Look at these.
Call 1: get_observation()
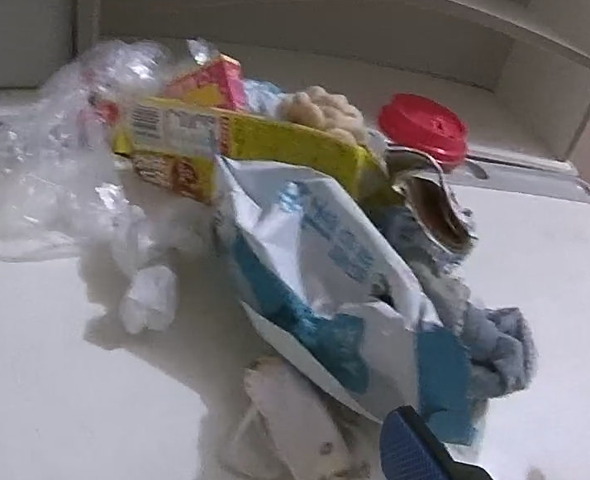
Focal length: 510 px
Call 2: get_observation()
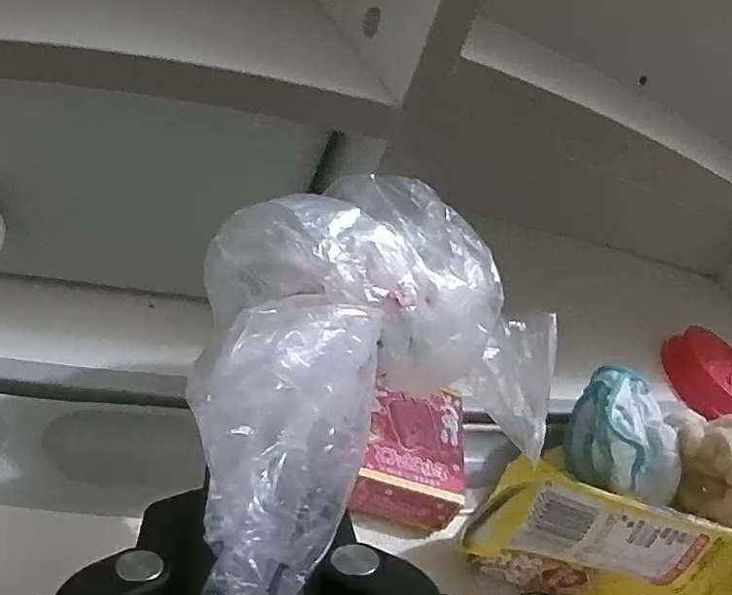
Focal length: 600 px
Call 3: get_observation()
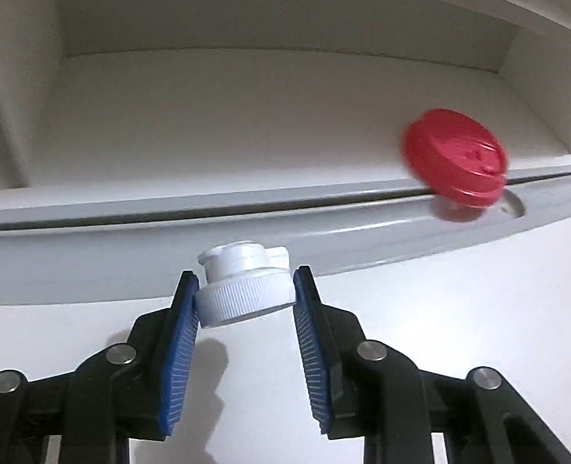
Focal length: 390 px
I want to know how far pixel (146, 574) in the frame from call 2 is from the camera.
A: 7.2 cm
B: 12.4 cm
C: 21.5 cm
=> A
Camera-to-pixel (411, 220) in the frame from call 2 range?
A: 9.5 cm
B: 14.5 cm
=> B
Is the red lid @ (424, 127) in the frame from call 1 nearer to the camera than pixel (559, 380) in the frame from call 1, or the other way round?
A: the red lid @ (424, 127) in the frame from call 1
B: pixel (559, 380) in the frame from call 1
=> B
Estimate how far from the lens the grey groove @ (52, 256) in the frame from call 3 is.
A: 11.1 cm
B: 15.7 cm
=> B
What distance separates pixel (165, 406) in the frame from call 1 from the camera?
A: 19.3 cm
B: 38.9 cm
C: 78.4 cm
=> A
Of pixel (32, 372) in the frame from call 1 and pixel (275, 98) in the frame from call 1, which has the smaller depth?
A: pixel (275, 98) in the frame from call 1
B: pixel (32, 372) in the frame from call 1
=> B
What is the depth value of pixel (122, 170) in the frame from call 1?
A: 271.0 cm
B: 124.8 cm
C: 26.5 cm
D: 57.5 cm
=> C
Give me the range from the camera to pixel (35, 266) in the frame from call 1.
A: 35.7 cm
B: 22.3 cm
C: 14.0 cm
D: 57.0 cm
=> B
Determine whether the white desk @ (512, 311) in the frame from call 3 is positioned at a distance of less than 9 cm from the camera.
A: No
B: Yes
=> A
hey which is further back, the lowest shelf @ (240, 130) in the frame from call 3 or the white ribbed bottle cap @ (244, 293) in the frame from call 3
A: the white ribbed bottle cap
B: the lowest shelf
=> B
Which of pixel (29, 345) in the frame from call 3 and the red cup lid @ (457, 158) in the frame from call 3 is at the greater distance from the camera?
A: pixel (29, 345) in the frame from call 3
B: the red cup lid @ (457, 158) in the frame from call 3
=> B
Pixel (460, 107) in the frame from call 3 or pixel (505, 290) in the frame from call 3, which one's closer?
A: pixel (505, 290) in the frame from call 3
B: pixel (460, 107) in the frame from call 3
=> A
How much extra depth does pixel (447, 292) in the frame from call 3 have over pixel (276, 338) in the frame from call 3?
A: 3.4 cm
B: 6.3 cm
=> A
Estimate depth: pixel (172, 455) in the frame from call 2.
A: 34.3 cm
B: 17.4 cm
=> B
